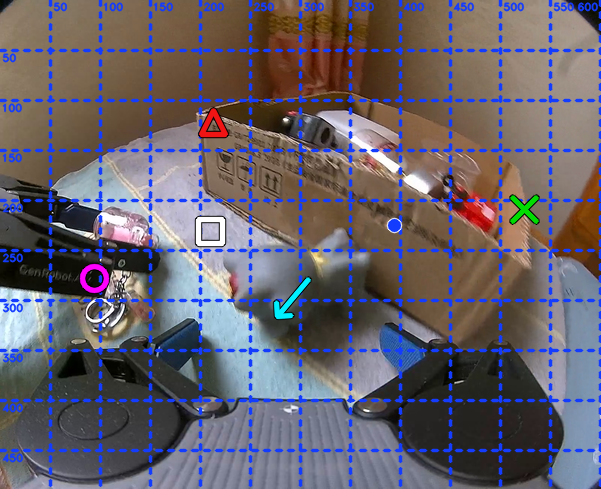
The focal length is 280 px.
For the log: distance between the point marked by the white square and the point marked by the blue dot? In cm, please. Going straight from the point marked by the white square to the point marked by the blue dot covers 13.9 cm.
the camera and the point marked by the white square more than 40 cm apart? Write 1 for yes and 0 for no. 0
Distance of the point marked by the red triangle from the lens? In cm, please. Relative to the camera, the point marked by the red triangle sits at a depth of 19.1 cm.
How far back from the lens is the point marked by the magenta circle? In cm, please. Measured from the camera, the point marked by the magenta circle is 10.8 cm away.
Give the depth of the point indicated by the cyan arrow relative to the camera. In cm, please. The point indicated by the cyan arrow is at a depth of 13.1 cm.
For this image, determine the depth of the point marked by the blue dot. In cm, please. The distance between the lens and the point marked by the blue dot is 14.3 cm.
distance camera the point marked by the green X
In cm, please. The point marked by the green X appears at a camera distance of 14.8 cm.
